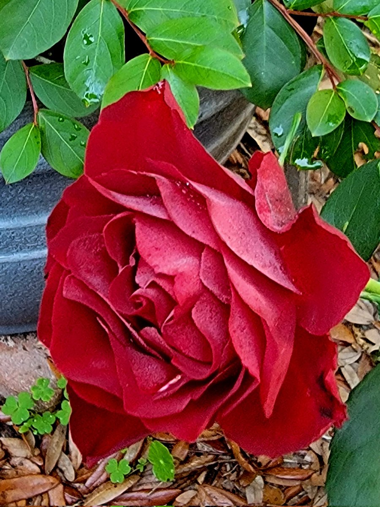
1. Set the gripper width for the red rose: how wide is it?
Approx. 10.6 cm.
2. I'm trying to tell which is farther from the camera, the green leaf located at (191, 36) or the red rose.
The green leaf.
